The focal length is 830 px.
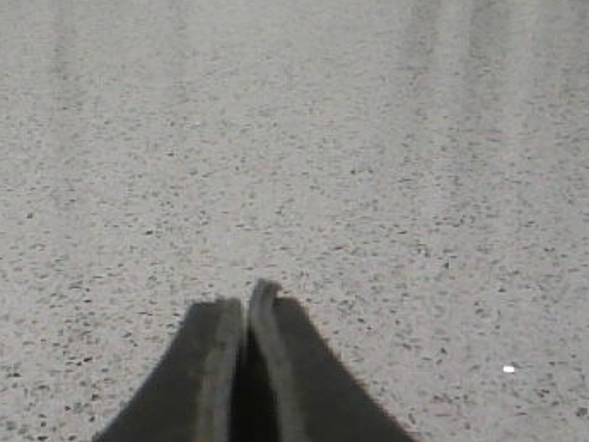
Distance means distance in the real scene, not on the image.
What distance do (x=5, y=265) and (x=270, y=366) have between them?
0.21m

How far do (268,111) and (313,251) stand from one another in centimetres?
12.7

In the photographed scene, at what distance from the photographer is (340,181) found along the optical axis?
33.0 cm

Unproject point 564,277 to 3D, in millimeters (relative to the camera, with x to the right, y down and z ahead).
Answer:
(84, 17, 272)

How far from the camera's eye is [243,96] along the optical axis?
0.41 meters

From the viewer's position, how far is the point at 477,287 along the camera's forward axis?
0.27 metres

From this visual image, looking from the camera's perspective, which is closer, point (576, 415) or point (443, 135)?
point (576, 415)

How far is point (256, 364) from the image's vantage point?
102 millimetres

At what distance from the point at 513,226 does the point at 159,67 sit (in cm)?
22.9

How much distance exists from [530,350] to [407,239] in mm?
64

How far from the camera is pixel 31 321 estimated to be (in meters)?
0.25

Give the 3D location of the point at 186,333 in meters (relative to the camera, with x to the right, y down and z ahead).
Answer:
(-0.013, 0.014, 0.103)

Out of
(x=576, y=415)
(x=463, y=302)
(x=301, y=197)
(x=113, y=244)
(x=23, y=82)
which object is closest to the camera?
(x=576, y=415)

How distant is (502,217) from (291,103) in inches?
5.33

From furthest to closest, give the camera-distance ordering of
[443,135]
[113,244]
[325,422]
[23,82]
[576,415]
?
[23,82], [443,135], [113,244], [576,415], [325,422]

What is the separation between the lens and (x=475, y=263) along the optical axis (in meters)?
0.28

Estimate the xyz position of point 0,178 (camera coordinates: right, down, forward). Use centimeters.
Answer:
(-12.0, -1.7, 33.6)

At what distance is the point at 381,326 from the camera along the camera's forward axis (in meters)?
0.25

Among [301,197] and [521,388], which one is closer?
[521,388]

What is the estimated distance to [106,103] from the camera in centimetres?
40.7

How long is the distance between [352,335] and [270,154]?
0.409 ft

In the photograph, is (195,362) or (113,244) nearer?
(195,362)

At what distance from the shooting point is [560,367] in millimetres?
235
